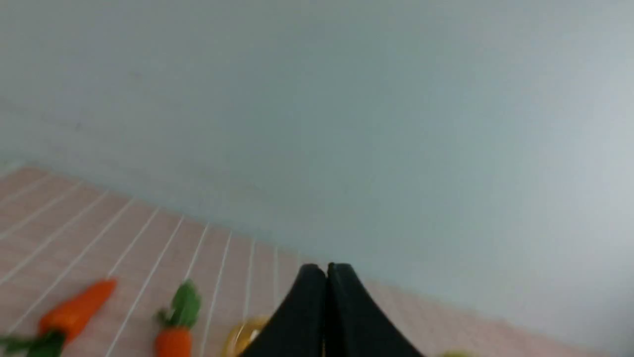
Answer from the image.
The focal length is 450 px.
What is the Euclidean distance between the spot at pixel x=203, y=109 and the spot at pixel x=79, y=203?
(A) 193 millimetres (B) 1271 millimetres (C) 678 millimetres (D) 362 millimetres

A

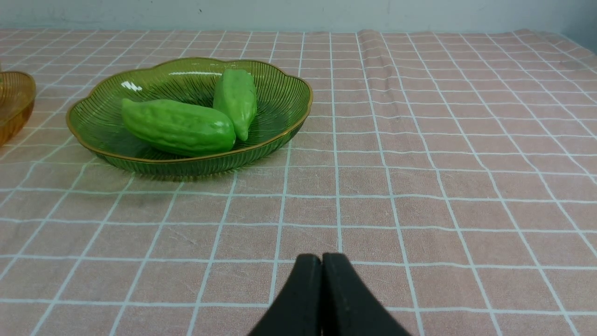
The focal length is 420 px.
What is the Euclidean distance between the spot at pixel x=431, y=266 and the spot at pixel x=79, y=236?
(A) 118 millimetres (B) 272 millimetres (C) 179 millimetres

B

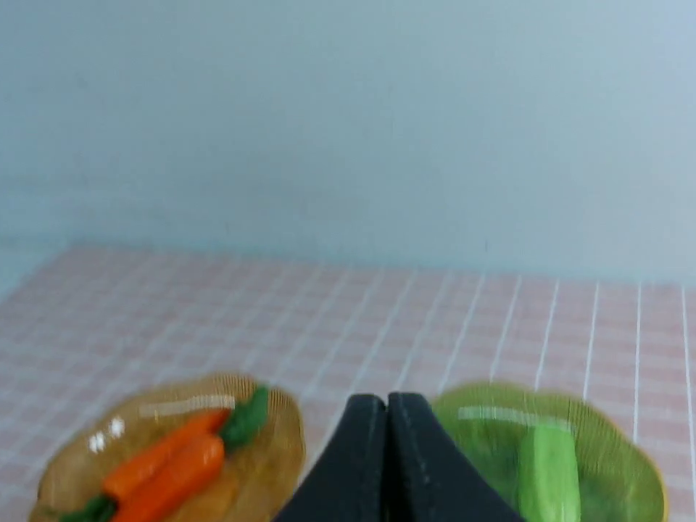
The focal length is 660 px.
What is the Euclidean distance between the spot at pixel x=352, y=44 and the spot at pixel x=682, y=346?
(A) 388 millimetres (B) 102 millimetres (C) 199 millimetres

A

